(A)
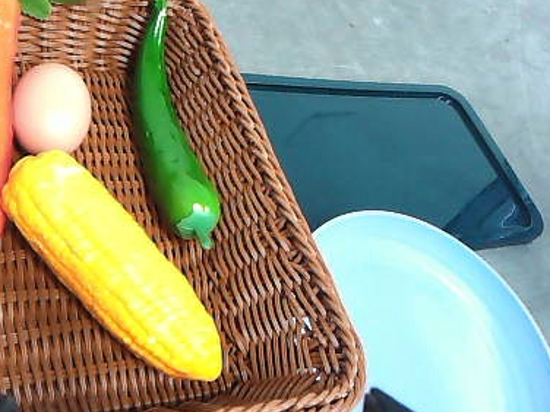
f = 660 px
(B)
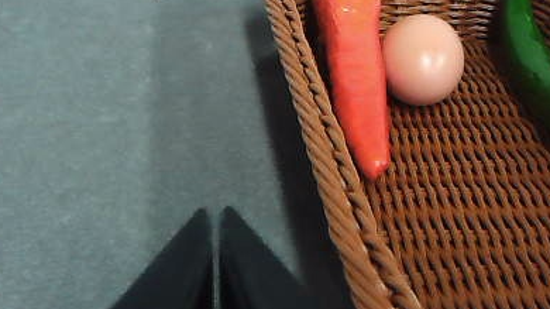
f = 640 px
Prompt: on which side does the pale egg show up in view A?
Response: left

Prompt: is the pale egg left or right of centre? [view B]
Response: right

